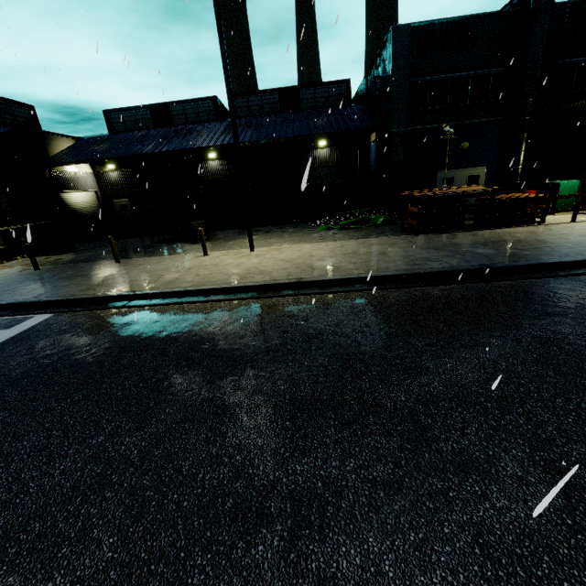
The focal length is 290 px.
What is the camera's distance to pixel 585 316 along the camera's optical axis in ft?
18.1

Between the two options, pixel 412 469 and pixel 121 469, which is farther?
pixel 121 469

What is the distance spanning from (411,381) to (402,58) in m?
19.2

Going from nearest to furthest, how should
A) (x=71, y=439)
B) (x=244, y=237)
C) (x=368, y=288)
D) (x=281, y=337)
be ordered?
(x=71, y=439) < (x=281, y=337) < (x=368, y=288) < (x=244, y=237)

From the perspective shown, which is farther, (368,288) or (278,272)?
(278,272)

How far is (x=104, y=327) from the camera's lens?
7.20 meters

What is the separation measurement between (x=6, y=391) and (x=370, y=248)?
10.5 metres

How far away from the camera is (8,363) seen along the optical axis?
5926mm

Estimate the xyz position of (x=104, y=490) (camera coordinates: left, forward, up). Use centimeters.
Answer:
(201, 312, -210)

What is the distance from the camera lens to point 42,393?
16.0 ft

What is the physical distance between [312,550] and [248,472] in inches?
39.2

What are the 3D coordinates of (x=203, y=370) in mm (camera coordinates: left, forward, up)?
(1540, 5055, -1335)

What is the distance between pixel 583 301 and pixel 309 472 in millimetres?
6799

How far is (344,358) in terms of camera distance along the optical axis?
16.4 feet

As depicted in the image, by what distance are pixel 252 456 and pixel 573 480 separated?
317 cm

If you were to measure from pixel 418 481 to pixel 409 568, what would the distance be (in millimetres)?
764

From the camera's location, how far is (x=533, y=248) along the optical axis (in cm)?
909

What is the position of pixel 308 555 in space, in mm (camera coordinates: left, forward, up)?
(-124, 2408, -2156)

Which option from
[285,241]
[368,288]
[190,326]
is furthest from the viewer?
[285,241]

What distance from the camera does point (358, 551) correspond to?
2400 mm

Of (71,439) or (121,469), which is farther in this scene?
(71,439)

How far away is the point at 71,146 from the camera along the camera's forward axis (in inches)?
933

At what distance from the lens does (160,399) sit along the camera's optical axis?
4434 mm
